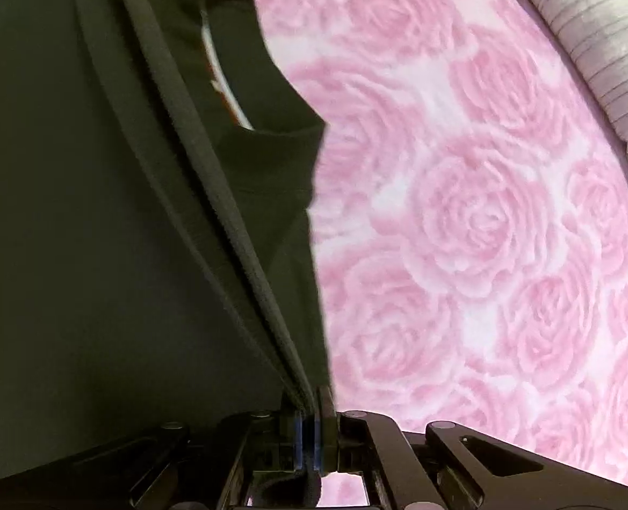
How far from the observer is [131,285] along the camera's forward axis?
179 millimetres

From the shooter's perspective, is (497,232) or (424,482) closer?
(424,482)

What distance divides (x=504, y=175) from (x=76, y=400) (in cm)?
33.0

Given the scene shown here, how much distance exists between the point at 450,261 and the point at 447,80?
154 millimetres

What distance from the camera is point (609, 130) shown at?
32.6 cm

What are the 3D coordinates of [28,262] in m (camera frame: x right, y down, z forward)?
(-0.151, 0.000, 0.170)

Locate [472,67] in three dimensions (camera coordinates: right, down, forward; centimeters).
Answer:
(14.0, -16.9, 30.2)

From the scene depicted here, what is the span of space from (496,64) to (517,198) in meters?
0.135

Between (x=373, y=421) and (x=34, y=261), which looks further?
(x=34, y=261)

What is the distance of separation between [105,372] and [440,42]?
354mm

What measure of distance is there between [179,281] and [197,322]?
0.022m

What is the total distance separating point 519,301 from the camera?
26.9 cm

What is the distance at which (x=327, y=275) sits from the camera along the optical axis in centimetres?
24.4

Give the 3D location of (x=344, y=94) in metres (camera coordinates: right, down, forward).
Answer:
(0.023, -0.118, 0.271)

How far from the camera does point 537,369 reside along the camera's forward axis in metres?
0.263

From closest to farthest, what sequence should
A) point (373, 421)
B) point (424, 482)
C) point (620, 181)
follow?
point (424, 482), point (373, 421), point (620, 181)

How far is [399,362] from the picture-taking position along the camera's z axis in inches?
9.57

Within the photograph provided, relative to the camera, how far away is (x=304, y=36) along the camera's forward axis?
276mm

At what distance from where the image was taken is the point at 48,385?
16.4cm

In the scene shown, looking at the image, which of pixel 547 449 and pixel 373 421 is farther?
pixel 547 449

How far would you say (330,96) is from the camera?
269mm

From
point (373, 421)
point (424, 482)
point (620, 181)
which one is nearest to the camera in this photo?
point (424, 482)

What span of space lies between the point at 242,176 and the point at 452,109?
7.38 inches
